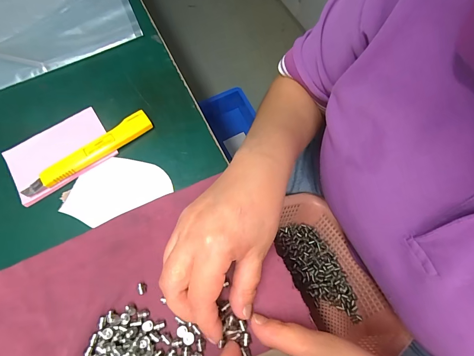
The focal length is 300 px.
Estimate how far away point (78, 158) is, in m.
0.28
